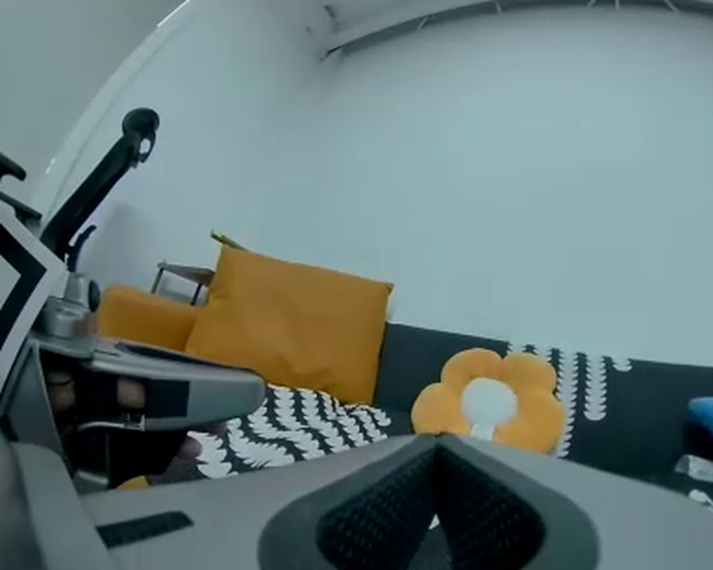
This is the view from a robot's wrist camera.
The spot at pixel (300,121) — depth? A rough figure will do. The depth of the spot at pixel (300,121) is 1898 millimeters.
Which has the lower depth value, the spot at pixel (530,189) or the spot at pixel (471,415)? Comparing the spot at pixel (530,189) and the spot at pixel (471,415), the smaller distance from the camera belongs to the spot at pixel (471,415).
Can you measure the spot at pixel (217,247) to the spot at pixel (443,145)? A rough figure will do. The Euclidean distance from the spot at pixel (217,247) to the spot at pixel (443,145) measures 1379 millimeters.
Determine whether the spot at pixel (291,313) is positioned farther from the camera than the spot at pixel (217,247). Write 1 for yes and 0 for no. 0
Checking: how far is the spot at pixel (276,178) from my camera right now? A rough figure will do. By my estimate, the spot at pixel (276,178) is 1731 millimeters from the camera.
